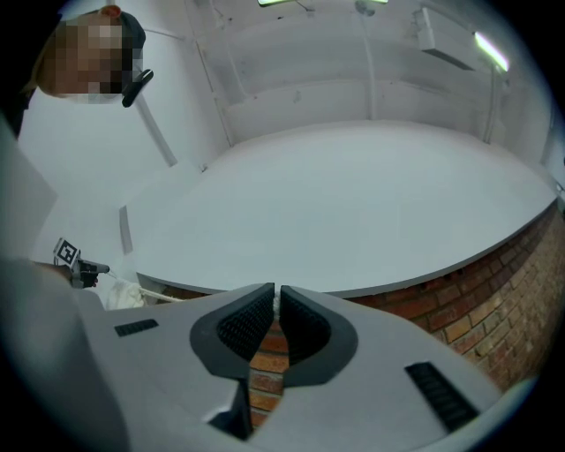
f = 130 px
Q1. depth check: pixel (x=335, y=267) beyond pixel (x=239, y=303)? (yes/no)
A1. yes

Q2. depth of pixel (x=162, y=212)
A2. 62.2 cm

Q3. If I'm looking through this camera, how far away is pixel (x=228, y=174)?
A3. 78.2 cm

